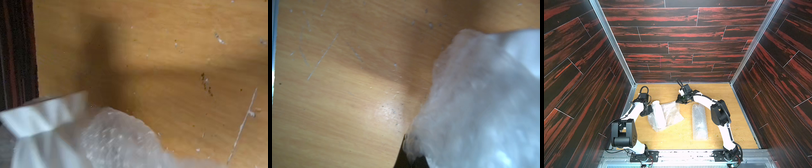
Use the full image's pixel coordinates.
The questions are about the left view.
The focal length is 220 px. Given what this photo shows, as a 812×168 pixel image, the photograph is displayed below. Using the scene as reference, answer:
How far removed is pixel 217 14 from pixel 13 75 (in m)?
0.510

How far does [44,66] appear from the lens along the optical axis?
45.8 centimetres

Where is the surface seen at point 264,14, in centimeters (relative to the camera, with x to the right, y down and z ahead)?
(8.2, -4.2, 12.4)

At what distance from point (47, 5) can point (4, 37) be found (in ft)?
0.559

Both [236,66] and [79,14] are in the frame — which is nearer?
[236,66]

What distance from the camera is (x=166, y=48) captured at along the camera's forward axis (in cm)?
19.8

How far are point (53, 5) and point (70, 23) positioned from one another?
0.066 meters

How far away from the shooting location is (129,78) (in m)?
0.247

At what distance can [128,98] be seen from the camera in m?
0.252

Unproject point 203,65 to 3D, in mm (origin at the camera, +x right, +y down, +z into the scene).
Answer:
(55, -14, 166)

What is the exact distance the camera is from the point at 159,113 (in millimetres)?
213

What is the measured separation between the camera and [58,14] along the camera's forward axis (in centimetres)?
38.4

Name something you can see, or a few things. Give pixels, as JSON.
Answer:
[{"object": "wrap", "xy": [125, 155]}]

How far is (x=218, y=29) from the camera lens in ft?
0.502

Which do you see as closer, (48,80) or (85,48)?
(85,48)

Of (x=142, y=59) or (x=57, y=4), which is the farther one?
(x=57, y=4)

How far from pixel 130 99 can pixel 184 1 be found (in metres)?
0.114

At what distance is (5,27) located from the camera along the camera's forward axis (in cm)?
53.6
